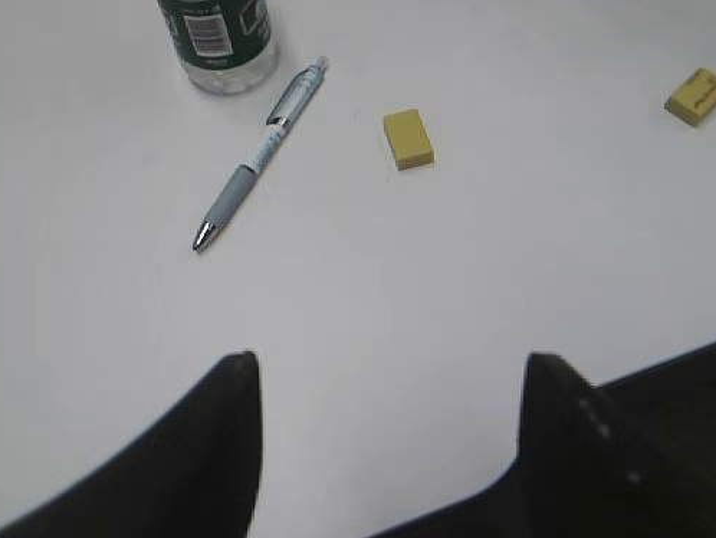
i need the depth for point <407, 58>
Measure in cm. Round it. Approx. 44 centimeters.
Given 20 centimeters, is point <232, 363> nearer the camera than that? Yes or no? Yes.
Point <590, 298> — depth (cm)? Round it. Approx. 36 centimeters.
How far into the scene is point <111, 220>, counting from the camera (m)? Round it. Approx. 0.39 meters.
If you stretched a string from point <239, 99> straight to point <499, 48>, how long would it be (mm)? Approx. 166 millimeters.
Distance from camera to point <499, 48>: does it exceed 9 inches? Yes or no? Yes.
